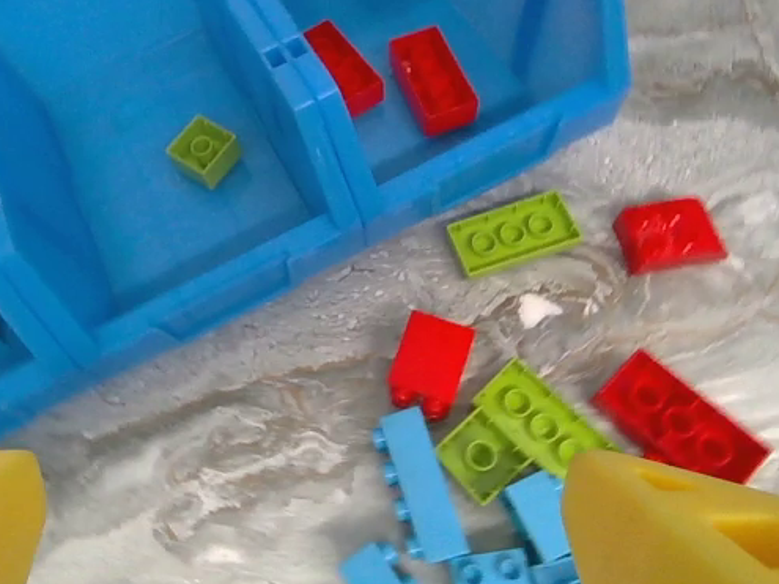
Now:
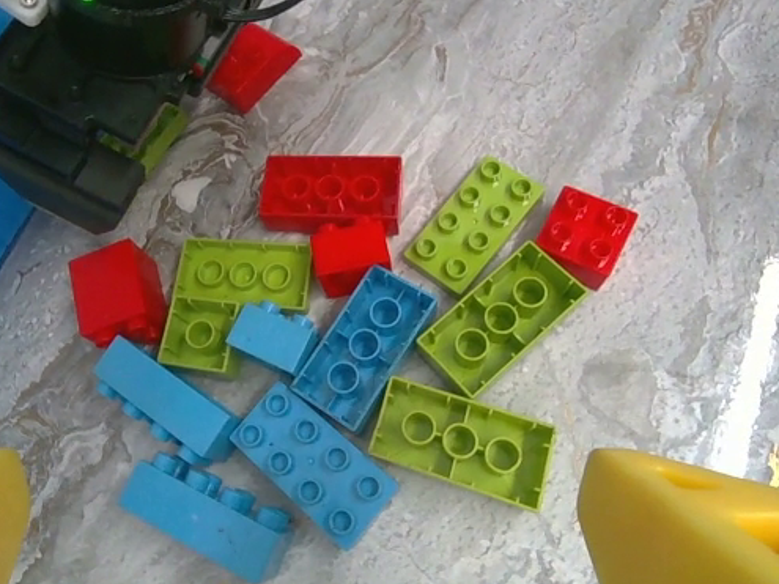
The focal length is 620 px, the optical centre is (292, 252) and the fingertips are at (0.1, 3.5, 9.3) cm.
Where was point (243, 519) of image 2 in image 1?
out of view
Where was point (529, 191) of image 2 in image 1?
out of view
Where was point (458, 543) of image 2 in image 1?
out of view
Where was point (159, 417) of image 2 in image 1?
[411, 502]
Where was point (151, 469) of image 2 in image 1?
[379, 554]
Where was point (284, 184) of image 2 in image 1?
[636, 385]
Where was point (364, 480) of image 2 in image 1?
out of view
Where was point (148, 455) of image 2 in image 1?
[372, 513]
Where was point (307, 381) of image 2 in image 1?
[546, 573]
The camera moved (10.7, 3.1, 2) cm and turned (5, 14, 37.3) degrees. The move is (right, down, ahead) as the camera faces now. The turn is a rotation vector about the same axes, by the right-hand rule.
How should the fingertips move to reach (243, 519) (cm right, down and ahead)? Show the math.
Match in image 1: out of view, so can't triangulate
Depth ~ 22.7 cm
Right of the camera = (x - centre x) * depth / focal length = (243 - 292) * 22.7 / 620 = -1.8 cm
Down from the camera = (y - centre y) * depth / focal length = (519 - 252) * 22.7 / 620 = 9.8 cm
Offset = (right, down, depth) - fingertips = (-1.8, 9.8, 22.7) - (0.1, 3.5, 9.3) = (-1.9, 6.3, 13.4) cm
Is that point where the fingertips would close? no
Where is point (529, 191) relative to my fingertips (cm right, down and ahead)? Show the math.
Match in image 1: out of view, so can't triangulate
Depth ~ 27.2 cm
Right of the camera = (x - centre x) * depth / focal length = (529 - 292) * 27.2 / 620 = 10.4 cm
Down from the camera = (y - centre y) * depth / focal length = (191 - 252) * 27.2 / 620 = -2.7 cm
Offset = (right, down, depth) - fingertips = (10.4, -2.7, 27.2) - (0.1, 3.5, 9.3) = (10.3, -6.2, 17.9) cm
Is that point where the fingertips would close? no
